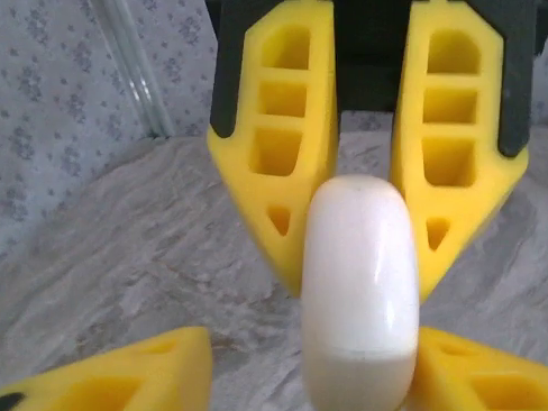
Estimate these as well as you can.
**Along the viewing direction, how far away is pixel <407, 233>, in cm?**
7.6 centimeters

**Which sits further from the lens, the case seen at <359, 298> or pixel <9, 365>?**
pixel <9, 365>

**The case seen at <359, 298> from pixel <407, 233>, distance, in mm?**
15 millimeters

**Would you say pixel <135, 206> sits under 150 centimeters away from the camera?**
yes

